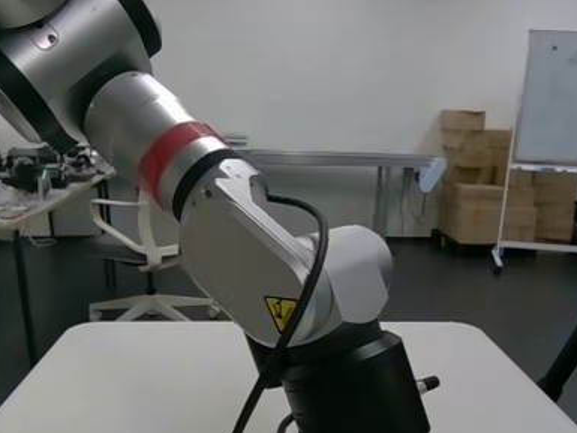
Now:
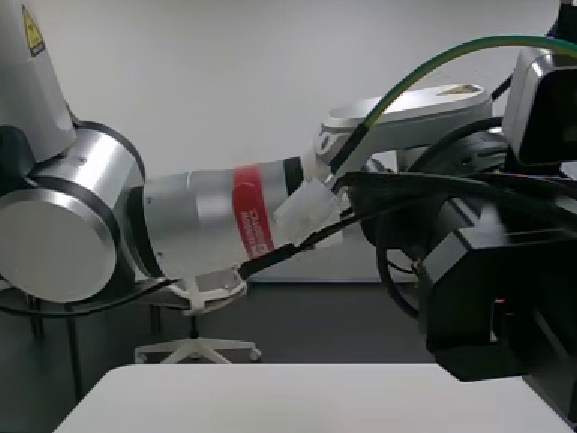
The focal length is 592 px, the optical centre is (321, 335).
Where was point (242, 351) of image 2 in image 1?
[199, 308]
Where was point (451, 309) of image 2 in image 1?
moved
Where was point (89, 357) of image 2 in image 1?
[41, 312]
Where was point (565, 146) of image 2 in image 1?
moved
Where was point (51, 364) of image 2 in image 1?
[1, 321]
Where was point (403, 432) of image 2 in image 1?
hidden
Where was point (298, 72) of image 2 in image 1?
[258, 18]
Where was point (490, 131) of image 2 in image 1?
moved
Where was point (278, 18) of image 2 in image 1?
out of view
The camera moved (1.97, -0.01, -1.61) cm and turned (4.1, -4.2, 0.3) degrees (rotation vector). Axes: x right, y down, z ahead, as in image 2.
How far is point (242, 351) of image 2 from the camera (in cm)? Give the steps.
Same point in image 1: (199, 308)
Lens distortion: small
Without the rotation = (199, 308) rotated by (-4.1, 4.2, -0.3) degrees = (244, 351)
Shift in x = 244 - 242 = 2 px, too small to triangulate
Depth by eye: about 349.8 cm
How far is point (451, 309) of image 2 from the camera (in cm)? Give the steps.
Same point in image 1: it moved, so can't triangulate
Depth by eye: about 24.3 cm
